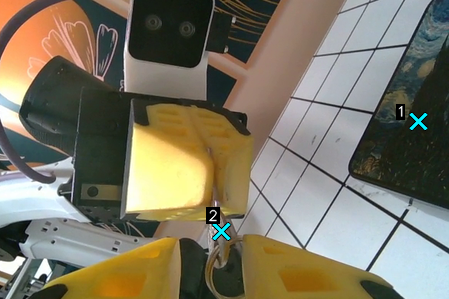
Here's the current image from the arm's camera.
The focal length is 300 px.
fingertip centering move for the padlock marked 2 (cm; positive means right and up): (+0.3, +0.8)
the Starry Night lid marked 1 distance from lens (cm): 21.7
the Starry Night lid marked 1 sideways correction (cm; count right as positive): +15.3
